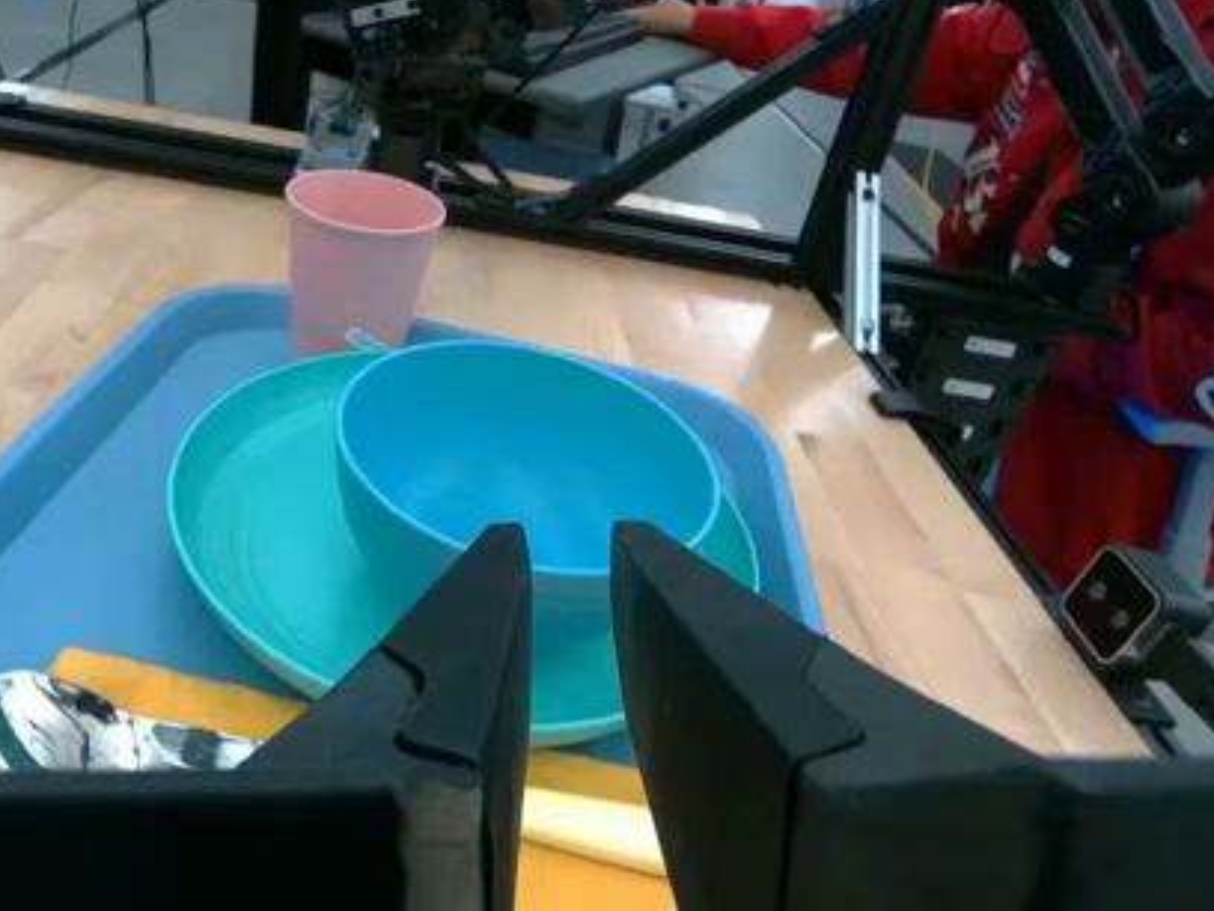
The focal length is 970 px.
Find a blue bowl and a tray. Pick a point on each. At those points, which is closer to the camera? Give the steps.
Blue bowl: at (495, 433), depth ≈ 44.6 cm
Tray: at (37, 570), depth ≈ 39.0 cm
Depths: 39.0 < 44.6
Answer: tray
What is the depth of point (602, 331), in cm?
68.4
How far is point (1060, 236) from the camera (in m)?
0.843
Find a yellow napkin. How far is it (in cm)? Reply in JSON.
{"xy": [171, 704], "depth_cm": 33.7}
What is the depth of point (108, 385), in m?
0.480
